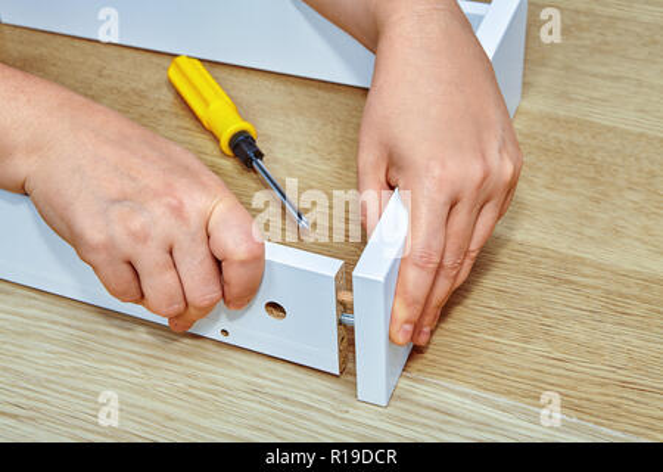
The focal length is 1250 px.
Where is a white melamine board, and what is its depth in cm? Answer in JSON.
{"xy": [379, 307], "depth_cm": 61.8}
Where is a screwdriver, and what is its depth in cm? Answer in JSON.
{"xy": [224, 123], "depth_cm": 79.9}
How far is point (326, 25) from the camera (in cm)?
83.3
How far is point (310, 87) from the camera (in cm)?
86.5
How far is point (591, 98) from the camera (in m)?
0.841
